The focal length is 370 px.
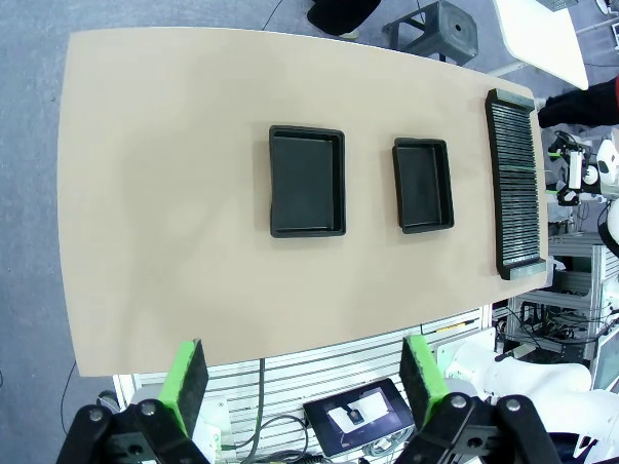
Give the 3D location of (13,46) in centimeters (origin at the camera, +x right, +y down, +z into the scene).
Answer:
(-126.3, -79.7, 106.5)

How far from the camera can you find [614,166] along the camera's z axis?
574 mm

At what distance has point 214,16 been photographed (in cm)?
141.7

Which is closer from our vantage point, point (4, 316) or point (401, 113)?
point (401, 113)

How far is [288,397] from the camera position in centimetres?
80.6

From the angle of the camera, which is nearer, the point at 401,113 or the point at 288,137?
the point at 288,137

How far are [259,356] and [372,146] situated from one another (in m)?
0.453

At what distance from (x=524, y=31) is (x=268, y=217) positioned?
1053 mm

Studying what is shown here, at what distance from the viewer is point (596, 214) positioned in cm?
256.6

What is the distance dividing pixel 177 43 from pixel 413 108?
0.496 metres

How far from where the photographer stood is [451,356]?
972 millimetres

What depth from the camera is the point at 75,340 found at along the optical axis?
1.675ft

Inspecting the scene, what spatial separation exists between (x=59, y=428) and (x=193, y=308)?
1.315 meters

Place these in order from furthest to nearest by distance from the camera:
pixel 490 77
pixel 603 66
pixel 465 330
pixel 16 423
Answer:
pixel 603 66, pixel 16 423, pixel 465 330, pixel 490 77

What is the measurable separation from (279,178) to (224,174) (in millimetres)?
97

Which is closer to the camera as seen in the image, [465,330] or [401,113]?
[401,113]

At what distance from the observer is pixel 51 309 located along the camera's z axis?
119.9 cm

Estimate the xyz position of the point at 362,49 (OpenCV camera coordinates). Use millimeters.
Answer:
(112, -378, 700)

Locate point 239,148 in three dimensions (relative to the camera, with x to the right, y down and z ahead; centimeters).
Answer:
(-11.8, -14.2, 61.1)

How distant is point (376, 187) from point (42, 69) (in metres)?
1.428

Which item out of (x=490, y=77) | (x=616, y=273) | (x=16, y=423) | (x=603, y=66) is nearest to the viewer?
(x=490, y=77)

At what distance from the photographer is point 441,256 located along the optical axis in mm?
786

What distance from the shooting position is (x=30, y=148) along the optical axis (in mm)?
1144
